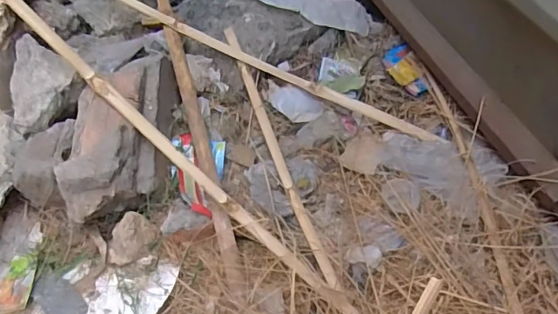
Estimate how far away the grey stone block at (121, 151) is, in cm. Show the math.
Endpoints: (164, 56), (71, 219)
True span ≈ 35.8 cm
Apparent span = √((164 - 71)² + (219 - 56)²) = 188 px
Focal length ≈ 480 px
Distance from the camera = focal length × true span / apparent span = 480 × 35.8 / 188 = 91.4 cm
